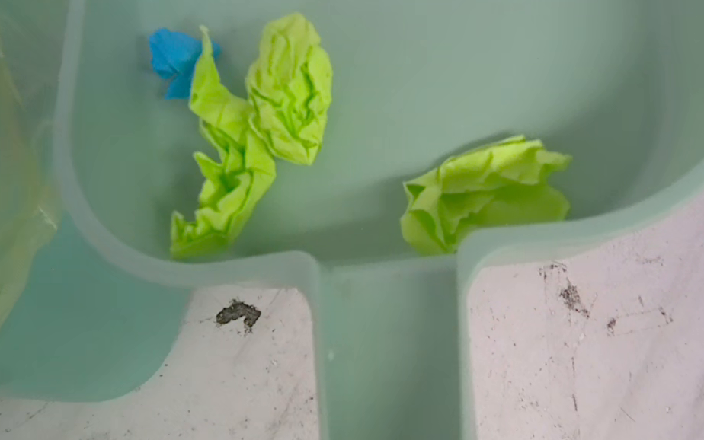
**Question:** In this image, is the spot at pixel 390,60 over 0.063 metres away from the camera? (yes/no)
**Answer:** yes

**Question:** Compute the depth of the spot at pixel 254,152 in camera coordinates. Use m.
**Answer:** The depth is 0.140 metres.

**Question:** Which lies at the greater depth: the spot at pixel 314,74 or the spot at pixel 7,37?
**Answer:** the spot at pixel 7,37

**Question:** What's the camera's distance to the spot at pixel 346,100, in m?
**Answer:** 0.147 metres, roughly.

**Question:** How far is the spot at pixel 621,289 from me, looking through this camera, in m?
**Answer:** Looks like 0.379 metres.

